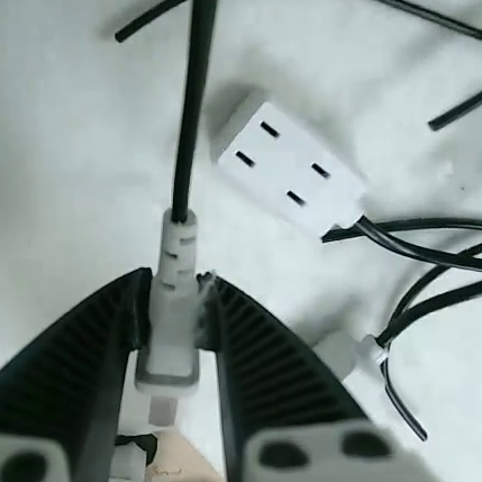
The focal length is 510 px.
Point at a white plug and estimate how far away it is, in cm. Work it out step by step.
Location: (273, 155)
Edge pixels: (227, 125), (360, 215)
Size in the image = √((360 − 227)² + (215 − 125)²) = 161 px
Physical size ≈ 5.5 cm
Depth = focal length × physical size ÷ size in the image = 510 × 5.5 ÷ 161 = 17.4 cm
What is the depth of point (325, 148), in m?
0.165
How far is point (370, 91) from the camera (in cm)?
17.3
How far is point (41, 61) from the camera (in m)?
0.167
